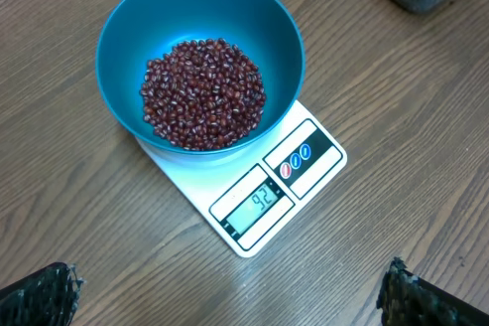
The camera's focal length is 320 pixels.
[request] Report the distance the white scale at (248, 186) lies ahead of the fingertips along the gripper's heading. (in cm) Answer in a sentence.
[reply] Ignoring sideways offset, the white scale at (248, 186) is ahead of the fingertips along the tool axis by 20.2 centimeters.
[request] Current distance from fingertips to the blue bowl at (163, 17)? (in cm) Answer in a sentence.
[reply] Measured from the fingertips, the blue bowl at (163, 17) is 27.7 centimeters away.
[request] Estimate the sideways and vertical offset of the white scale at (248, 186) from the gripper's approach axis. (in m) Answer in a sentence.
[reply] To line the gripper up with the white scale at (248, 186) in its own frame, it should move 0.016 meters to the right and 0.081 meters down.
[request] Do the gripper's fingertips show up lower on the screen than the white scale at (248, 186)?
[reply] Yes.
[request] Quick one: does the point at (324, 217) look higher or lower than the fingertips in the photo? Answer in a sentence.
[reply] In the photo, the point at (324, 217) appears higher than the fingertips.
